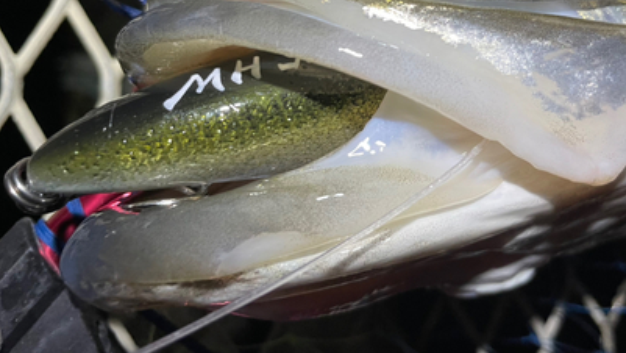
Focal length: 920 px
width across the green swimbait lure located at column 206, row 130: 1.7 centimetres.
the green swimbait lure located at column 206, row 130 observed depth: 14.2 centimetres.
